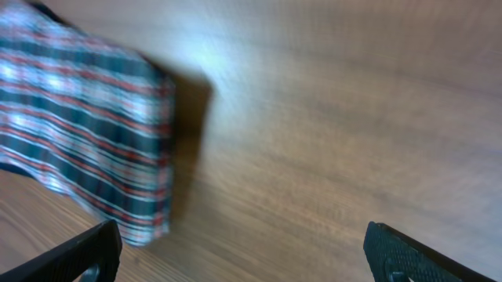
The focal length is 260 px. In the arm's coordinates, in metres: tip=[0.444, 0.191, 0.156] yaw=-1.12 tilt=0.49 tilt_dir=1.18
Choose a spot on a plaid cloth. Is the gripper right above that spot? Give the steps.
Plaid cloth: pixel (88, 103)
Going straight down, the gripper lands at: (305, 165)
Offset right in the image ≈ -0.250 m
Offset up in the image ≈ 0.064 m
Image right, in the arm's axes = (cos(yaw), sin(yaw)) = (cos(-1.12), sin(-1.12)) = (0.436, -0.900)
Image up, in the arm's axes = (-sin(yaw), cos(yaw)) = (0.900, 0.436)
Move = offset right × image right + offset up × image up = -0.250 × (0.436, -0.900) + 0.064 × (0.900, 0.436) = (-0.051, 0.253) m
Target = tip + move = (0.444, 0.191) + (-0.051, 0.253) = (0.393, 0.444) m
Distance to move = √((-0.051)² + 0.253²) = 0.258 m
Lined up (within 0.02 m)? 0.258 ≥ 0.02, so no
